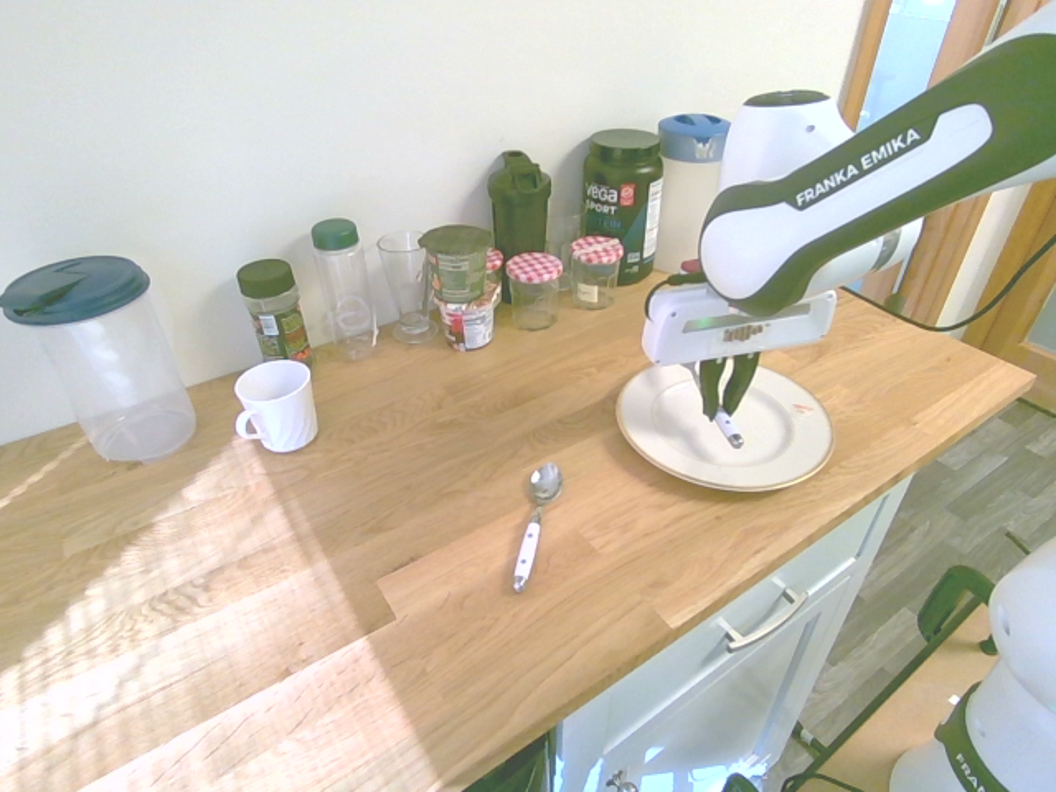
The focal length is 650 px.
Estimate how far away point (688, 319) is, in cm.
64.2
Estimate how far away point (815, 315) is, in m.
0.667
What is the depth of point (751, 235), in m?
0.457
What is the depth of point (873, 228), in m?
0.397
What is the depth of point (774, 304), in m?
0.474
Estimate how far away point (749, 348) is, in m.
0.678
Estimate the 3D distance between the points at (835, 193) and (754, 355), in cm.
30.4
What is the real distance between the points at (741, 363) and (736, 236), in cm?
25.8
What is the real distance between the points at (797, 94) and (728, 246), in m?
0.162
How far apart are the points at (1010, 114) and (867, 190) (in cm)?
7.7
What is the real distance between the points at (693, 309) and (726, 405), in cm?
15.9
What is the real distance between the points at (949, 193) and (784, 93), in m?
0.232
